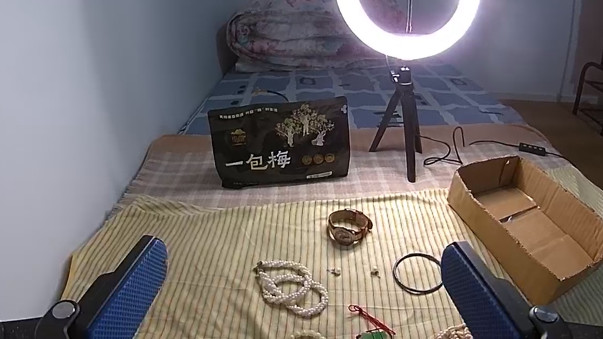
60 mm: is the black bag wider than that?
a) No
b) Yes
b)
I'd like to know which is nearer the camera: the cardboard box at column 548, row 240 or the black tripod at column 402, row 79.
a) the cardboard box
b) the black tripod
a)
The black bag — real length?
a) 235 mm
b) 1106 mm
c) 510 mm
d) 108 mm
a)
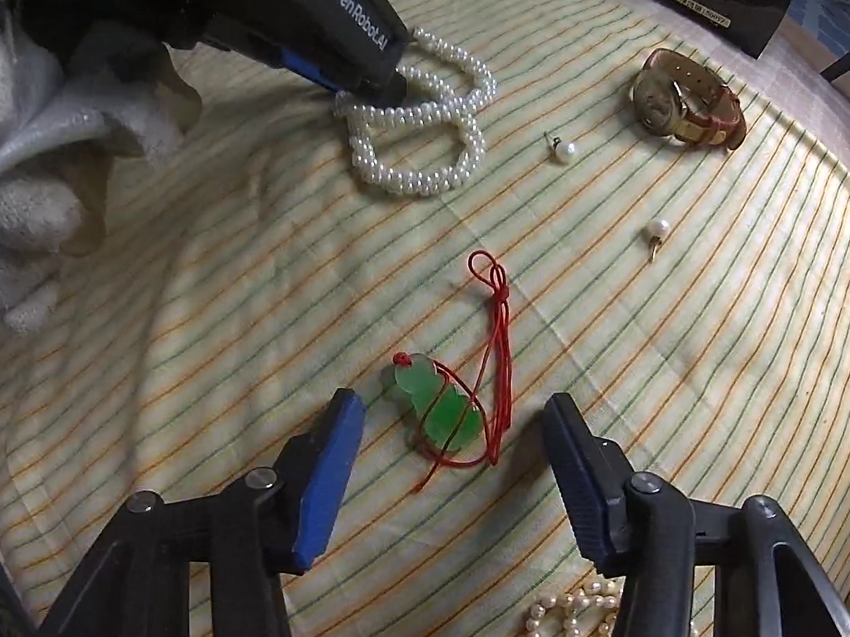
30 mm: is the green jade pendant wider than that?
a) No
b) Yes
a)
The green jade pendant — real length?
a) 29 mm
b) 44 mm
a)
